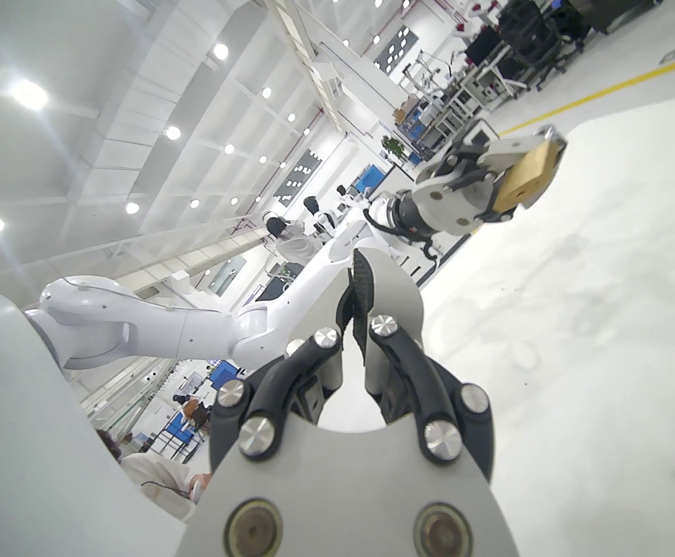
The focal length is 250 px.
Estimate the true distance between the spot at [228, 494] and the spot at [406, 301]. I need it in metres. Roughly 0.08 meters
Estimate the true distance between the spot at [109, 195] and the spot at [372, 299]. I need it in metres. Roughly 4.74 meters
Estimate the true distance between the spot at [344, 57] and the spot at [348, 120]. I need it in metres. Roughly 1.42 meters
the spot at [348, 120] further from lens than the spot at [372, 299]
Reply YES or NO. YES
